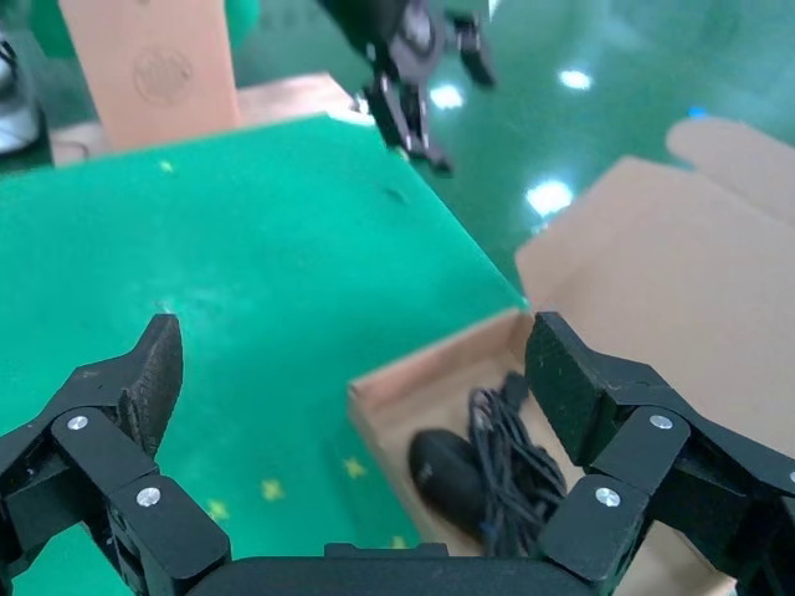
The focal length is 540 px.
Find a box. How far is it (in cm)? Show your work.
Location: (153, 49)
Edges: (85, 76), (229, 57)
Apparent size = √((229 − 85)² + (76 − 57)²) = 145 px
True size ≈ 36.1 cm
Depth = focal length × true size / apparent size = 540 × 36.1 / 145 = 134.4 cm
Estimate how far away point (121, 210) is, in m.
0.639
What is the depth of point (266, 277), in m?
0.573
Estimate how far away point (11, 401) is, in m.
0.460
